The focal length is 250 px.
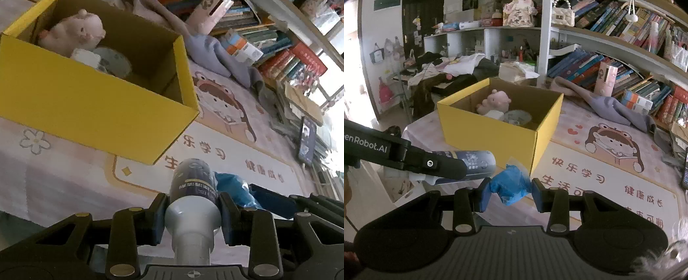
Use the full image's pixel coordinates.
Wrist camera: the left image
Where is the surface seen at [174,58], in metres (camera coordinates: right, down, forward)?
(0.003, -0.136, 0.396)

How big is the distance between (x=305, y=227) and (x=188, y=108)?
0.211 m

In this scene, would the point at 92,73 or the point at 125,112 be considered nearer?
the point at 92,73

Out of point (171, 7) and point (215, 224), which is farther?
point (171, 7)

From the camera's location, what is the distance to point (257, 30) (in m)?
0.785

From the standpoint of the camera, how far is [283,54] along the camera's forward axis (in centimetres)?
83.8

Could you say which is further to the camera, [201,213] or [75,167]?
[75,167]

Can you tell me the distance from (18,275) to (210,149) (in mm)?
426

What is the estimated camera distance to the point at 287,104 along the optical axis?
2.424ft

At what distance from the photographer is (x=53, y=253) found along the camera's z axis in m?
0.065

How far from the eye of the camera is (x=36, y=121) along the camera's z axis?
0.268 m

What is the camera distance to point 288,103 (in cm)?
73.5

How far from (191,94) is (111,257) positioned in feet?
0.844

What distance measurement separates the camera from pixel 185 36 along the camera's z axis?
63.7 centimetres

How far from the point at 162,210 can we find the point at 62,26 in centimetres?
32.3

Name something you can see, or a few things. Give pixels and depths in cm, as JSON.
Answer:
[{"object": "phone", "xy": [306, 140], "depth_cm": 69.2}, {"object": "yellow cardboard box", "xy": [86, 106], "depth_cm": 26.0}, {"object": "pink plush pig", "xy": [76, 31], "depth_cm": 31.4}]

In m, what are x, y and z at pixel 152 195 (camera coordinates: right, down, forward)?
(-0.027, 0.074, 0.324)

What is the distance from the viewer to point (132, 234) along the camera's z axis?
0.080 meters
